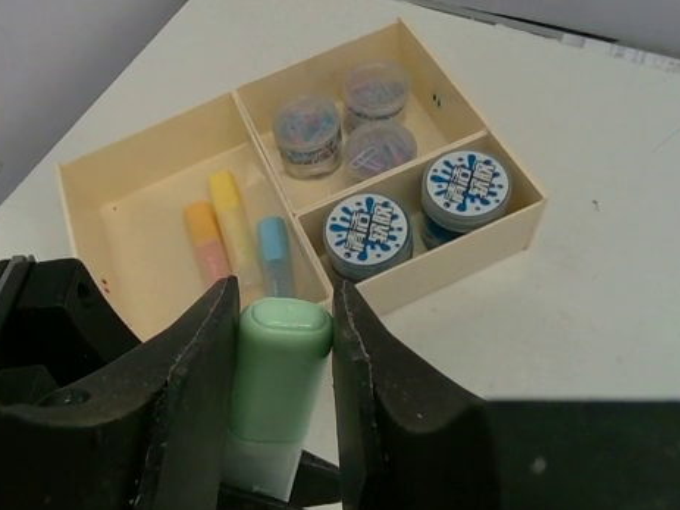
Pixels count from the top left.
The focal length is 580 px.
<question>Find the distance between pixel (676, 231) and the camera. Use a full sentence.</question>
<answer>In camera coordinates, pixel (676, 231) has a depth of 466 mm.</answer>
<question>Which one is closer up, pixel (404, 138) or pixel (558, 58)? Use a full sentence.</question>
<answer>In the comparison between pixel (404, 138) and pixel (558, 58), the closer to the camera is pixel (404, 138).</answer>
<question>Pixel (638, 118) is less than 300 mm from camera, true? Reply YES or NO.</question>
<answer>NO</answer>
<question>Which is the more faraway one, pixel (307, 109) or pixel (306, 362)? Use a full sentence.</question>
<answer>Given pixel (307, 109) and pixel (306, 362), the farther one from the lens is pixel (307, 109).</answer>
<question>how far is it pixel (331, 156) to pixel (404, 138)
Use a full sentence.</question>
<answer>Between pixel (331, 156) and pixel (404, 138), the distance is 70 mm.</answer>
